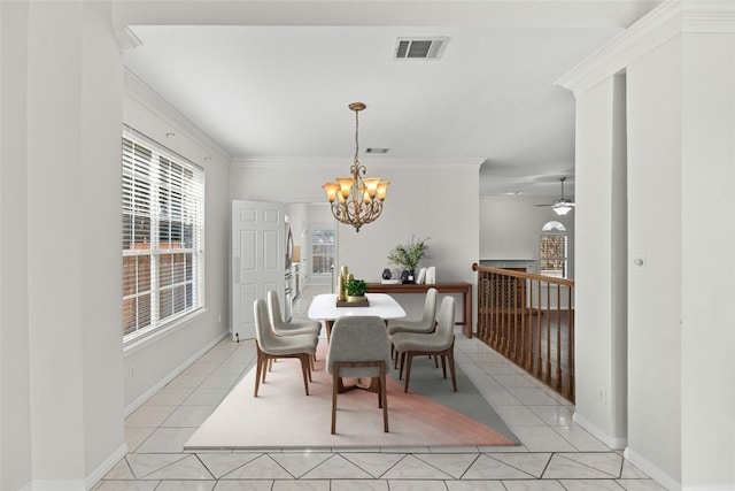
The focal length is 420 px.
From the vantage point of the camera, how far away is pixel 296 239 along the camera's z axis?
11.1 m

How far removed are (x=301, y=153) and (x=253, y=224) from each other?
118 centimetres

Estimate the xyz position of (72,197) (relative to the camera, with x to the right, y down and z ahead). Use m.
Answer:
(-1.49, -0.24, 2.15)

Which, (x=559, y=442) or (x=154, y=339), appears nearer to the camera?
(x=559, y=442)

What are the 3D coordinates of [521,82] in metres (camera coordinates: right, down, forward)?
(1.20, -1.26, 3.28)

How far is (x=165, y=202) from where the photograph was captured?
4012mm

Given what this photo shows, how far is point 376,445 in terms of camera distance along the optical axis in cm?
268

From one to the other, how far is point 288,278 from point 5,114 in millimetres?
6100

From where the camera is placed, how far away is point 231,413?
3172mm

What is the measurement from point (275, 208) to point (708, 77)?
495 cm

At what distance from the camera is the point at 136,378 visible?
3336mm

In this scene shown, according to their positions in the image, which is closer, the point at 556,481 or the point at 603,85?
the point at 556,481

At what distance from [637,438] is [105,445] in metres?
2.99

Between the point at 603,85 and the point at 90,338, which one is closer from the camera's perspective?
the point at 90,338

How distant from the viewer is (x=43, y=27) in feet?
7.00

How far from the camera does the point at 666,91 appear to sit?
2195 mm

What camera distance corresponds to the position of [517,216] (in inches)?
401

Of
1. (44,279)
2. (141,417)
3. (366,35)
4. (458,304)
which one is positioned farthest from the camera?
(458,304)

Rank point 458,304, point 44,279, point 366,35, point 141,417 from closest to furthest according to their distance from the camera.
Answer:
point 44,279 < point 366,35 < point 141,417 < point 458,304

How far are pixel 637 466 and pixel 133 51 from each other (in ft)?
13.2

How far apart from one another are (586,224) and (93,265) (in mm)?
3018

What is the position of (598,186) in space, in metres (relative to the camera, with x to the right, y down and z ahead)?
(1.50, -0.38, 2.75)

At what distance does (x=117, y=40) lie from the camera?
2443mm
